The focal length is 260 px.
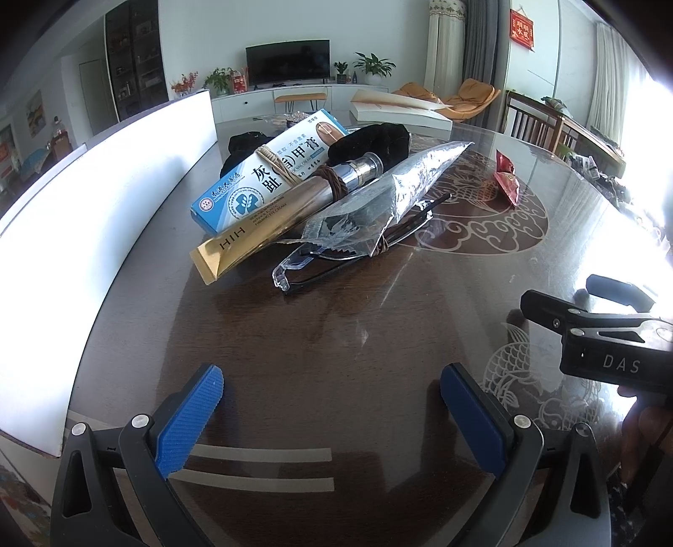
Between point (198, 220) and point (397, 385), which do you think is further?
point (198, 220)

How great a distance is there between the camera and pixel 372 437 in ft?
0.32

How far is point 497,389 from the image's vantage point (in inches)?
4.24

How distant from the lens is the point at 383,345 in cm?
12.8

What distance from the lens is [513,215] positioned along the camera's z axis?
216 millimetres

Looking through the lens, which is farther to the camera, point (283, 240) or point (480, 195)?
point (480, 195)

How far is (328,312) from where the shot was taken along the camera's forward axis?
0.14 metres

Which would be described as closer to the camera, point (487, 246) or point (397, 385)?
point (397, 385)

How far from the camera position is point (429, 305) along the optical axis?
0.14m

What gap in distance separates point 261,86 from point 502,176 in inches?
117.60

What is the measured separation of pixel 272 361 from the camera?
123mm

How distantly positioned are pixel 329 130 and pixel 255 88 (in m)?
2.95

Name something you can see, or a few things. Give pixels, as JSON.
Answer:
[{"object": "white board", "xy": [105, 202]}]

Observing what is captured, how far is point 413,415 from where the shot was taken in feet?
0.34

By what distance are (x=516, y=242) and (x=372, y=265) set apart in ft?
0.47

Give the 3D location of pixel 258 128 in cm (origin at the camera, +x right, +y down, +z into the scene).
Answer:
(-13.3, -30.9, 40.5)

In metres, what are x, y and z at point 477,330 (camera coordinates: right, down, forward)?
(0.086, 0.022, 0.131)

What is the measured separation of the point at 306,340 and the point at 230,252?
0.06 m
